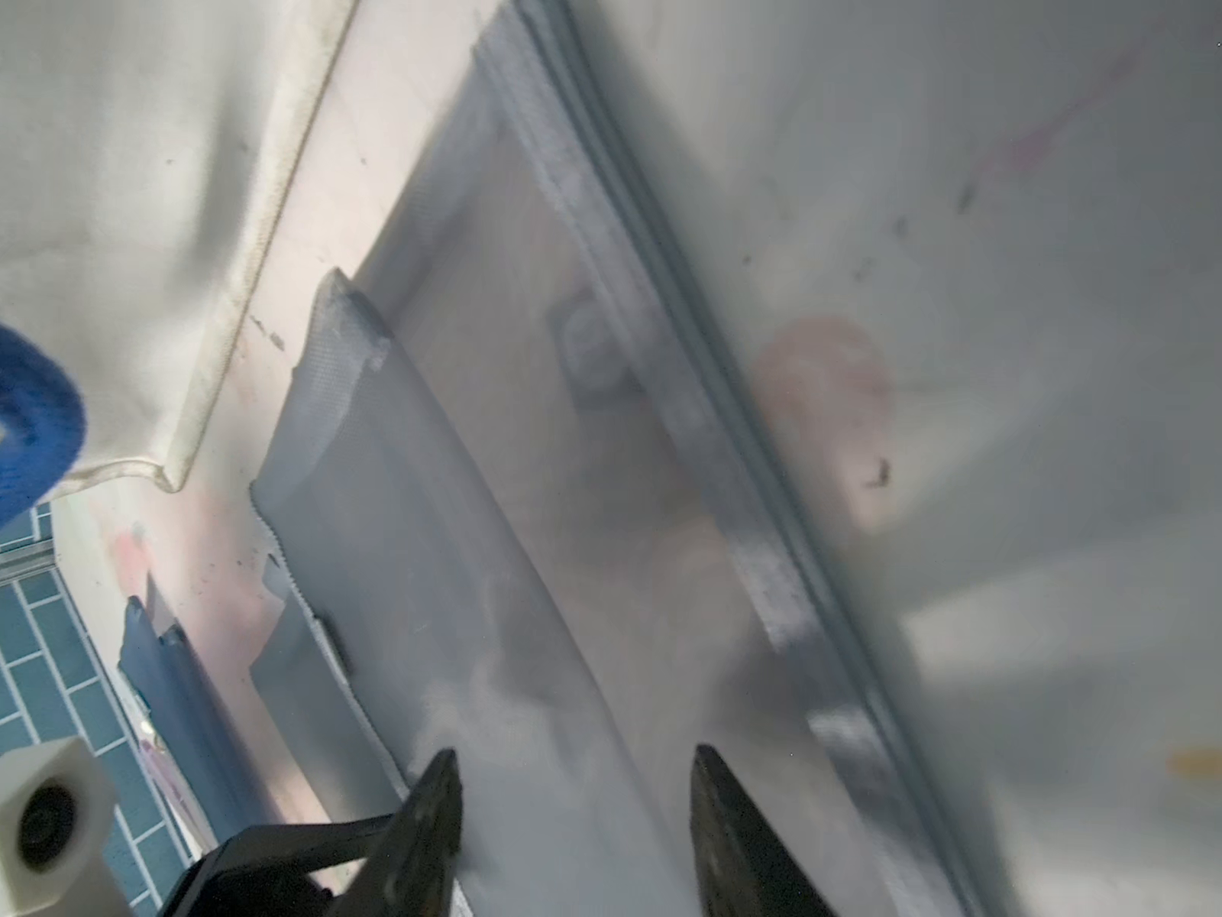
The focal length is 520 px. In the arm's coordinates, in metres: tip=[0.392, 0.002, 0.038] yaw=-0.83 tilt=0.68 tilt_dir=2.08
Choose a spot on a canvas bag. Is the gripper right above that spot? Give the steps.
Canvas bag: pixel (59, 159)
Where the gripper would land: (641, 677)
Error right in the picture ≈ -0.114 m
Error up in the picture ≈ 0.102 m
Picture right, in the arm's axes = (cos(yaw), sin(yaw)) = (cos(-0.83), sin(-0.83)) = (0.675, -0.738)
Picture up, in the arm's axes = (-sin(yaw), cos(yaw)) = (0.738, 0.675)
Move = error right × picture right + error up × picture up = -0.114 × (0.675, -0.738) + 0.102 × (0.738, 0.675) = (-0.002, 0.153) m
Target = tip + move = (0.392, 0.002) + (-0.002, 0.153) = (0.390, 0.155) m
Distance to move = √((-0.002)² + 0.153²) = 0.153 m
Lined up (within 0.02 m)? 0.153 ≥ 0.02, so no
